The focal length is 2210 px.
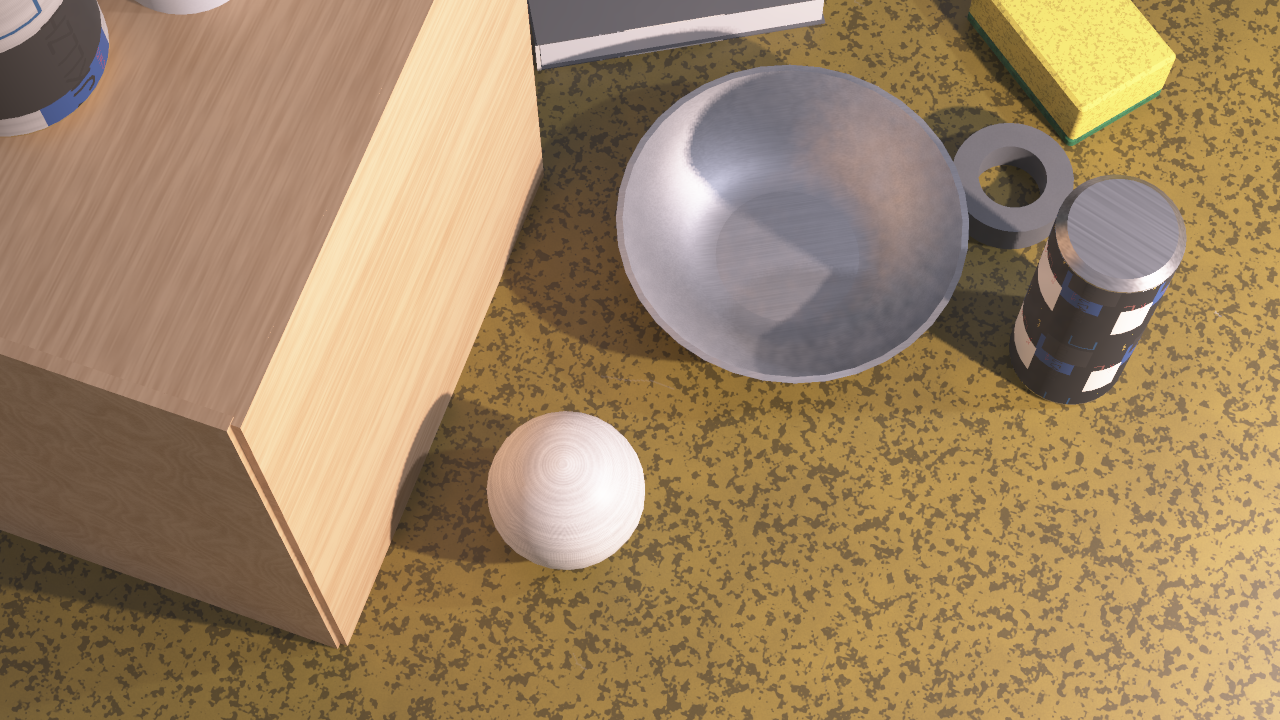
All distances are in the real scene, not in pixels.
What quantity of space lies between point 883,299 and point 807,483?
0.094m

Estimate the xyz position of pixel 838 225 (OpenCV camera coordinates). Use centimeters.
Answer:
(9.3, -6.3, 103.7)

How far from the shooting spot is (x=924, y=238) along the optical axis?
1017 mm

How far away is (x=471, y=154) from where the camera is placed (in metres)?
0.899

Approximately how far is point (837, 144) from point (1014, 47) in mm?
98

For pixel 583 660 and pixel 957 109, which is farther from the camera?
pixel 957 109

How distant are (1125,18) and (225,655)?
1.668 ft

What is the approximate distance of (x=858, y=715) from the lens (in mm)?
953

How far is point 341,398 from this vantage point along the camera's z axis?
823 mm

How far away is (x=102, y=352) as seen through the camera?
723mm

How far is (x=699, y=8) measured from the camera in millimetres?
1058

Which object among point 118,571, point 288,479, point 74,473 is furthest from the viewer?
point 118,571

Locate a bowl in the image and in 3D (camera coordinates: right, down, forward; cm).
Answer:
(792, 224), at (7.2, -6.4, 103.8)

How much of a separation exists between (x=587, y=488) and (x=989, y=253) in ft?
0.790

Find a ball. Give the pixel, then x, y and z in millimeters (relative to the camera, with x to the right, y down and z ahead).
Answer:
(566, 490), at (-31, 55, 922)

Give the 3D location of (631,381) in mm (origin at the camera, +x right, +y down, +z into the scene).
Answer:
(-4, 10, 1012)

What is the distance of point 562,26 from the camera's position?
1.055m

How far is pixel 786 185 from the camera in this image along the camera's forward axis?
1.045m

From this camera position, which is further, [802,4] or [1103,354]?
[802,4]
